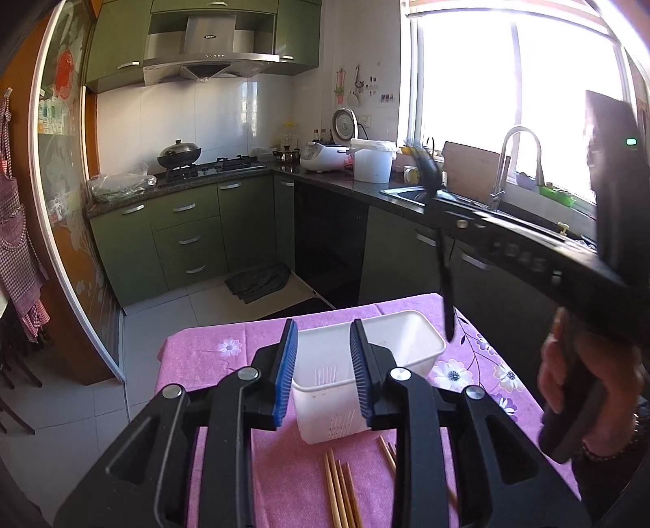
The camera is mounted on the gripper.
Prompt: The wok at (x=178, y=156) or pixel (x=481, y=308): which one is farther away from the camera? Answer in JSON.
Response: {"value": "wok at (x=178, y=156)"}

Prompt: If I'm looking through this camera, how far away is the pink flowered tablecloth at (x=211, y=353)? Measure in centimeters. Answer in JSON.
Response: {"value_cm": 37.0}

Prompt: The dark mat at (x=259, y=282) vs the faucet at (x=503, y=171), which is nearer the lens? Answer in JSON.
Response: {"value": "faucet"}

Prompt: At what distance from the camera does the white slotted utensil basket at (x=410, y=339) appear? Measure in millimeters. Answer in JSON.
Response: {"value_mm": 246}

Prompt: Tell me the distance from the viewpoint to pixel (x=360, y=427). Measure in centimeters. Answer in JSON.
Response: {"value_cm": 25.1}

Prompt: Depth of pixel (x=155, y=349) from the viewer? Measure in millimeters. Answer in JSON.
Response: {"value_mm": 1159}

